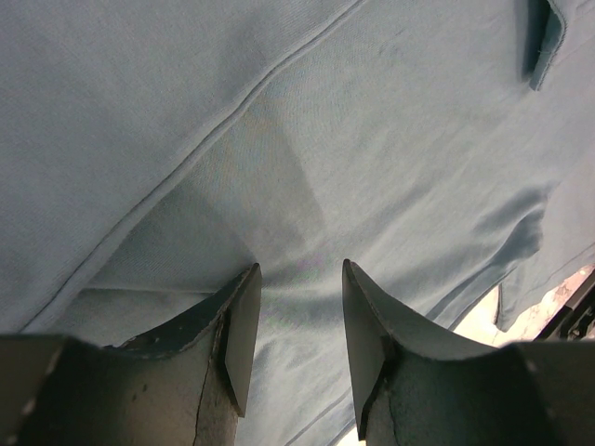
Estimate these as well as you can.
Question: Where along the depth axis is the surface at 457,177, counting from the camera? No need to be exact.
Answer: 21 cm

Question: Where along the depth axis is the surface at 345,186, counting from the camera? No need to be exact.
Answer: 16 cm

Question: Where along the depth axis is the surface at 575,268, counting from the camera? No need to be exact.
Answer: 42 cm

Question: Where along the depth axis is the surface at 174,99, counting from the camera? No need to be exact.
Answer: 11 cm

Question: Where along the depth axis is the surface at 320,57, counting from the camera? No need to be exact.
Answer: 13 cm

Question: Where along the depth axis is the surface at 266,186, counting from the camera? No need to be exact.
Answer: 14 cm

